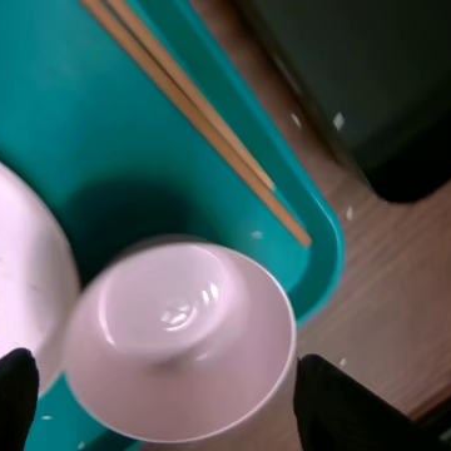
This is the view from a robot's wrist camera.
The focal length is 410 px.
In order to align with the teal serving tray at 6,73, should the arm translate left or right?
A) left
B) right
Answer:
A
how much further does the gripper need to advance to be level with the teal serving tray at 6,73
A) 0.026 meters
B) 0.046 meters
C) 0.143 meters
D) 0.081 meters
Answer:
C
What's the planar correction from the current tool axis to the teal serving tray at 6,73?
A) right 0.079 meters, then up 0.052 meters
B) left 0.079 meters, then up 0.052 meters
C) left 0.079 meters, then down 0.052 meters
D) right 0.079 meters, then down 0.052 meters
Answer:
B
